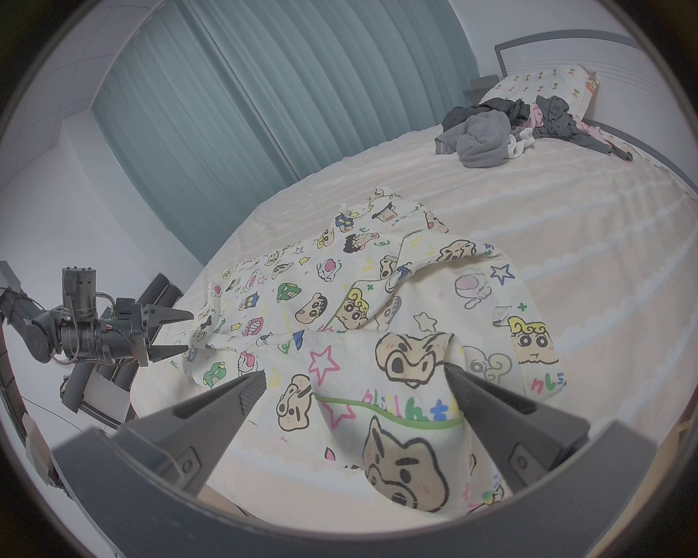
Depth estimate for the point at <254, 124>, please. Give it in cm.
It's 108.8 cm away.
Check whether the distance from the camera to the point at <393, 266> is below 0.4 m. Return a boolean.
true
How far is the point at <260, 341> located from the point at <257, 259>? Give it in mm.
approx 306 mm
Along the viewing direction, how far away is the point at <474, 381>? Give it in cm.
That's 6.6 cm.
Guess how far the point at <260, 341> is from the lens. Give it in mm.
The depth is 212 mm.
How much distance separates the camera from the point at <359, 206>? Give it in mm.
Looks like 403 mm.
